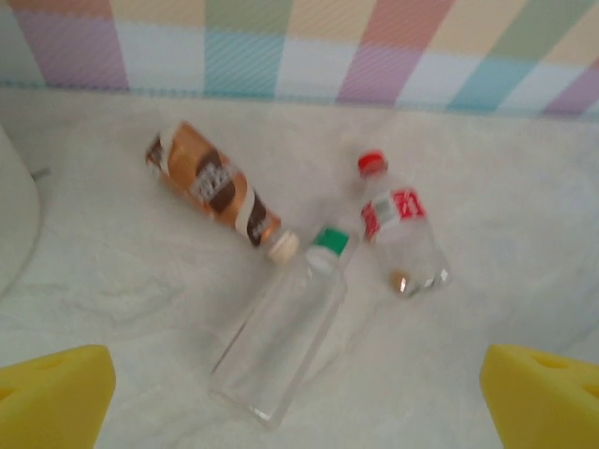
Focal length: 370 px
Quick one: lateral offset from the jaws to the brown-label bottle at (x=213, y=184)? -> 7.2 centimeters left
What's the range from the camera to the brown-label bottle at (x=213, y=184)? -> about 32.9 centimeters
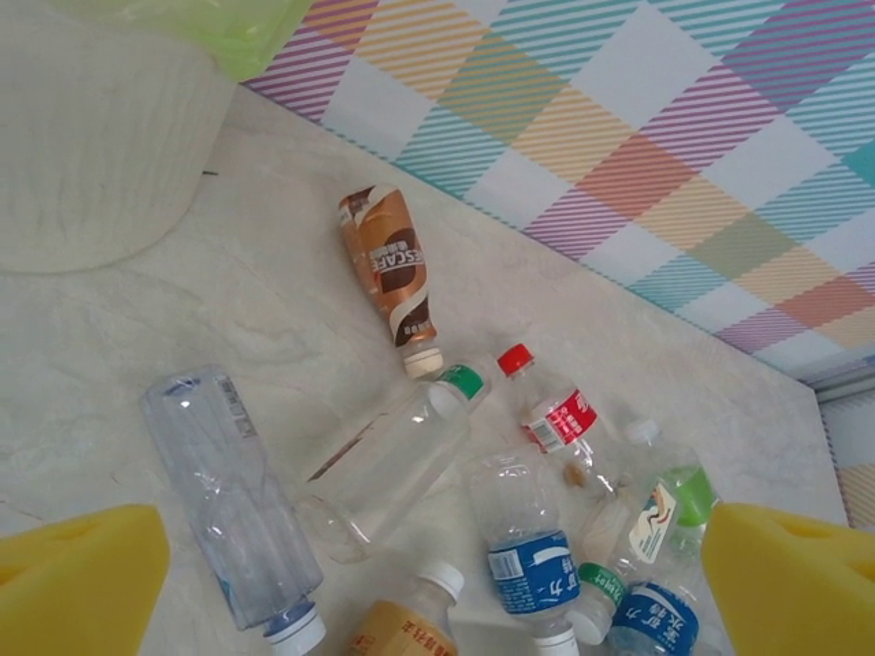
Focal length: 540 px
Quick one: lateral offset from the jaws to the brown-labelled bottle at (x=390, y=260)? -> 3.2 centimeters left
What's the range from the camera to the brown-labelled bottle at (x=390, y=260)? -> about 44.2 centimeters
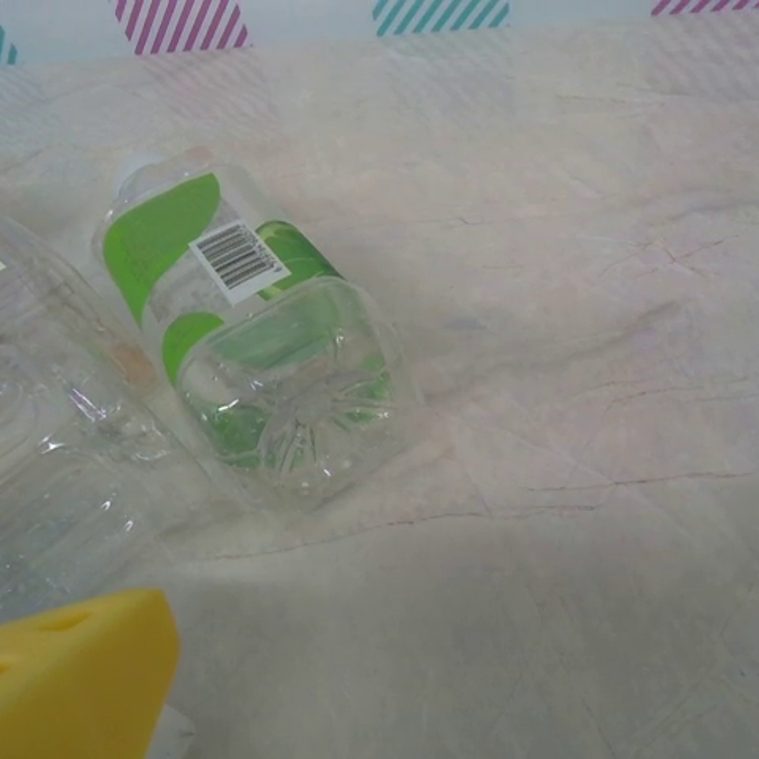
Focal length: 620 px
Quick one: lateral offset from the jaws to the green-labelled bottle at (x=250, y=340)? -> 5.7 centimeters left
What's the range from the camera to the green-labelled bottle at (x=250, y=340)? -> about 15.3 centimeters
